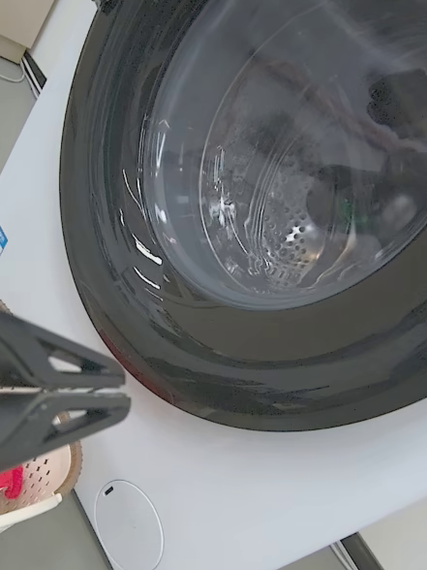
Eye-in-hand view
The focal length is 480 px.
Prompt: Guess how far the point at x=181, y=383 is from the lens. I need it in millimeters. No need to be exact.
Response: 464

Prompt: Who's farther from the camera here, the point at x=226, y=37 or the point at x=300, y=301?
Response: point at x=226, y=37

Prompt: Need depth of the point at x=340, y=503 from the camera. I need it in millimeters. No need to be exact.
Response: 407

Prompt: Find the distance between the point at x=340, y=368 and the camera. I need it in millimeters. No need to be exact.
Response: 378

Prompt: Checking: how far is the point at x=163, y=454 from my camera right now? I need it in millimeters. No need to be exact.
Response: 528

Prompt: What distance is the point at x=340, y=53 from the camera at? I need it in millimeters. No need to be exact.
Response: 483

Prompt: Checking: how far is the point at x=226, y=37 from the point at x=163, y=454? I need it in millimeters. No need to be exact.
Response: 440

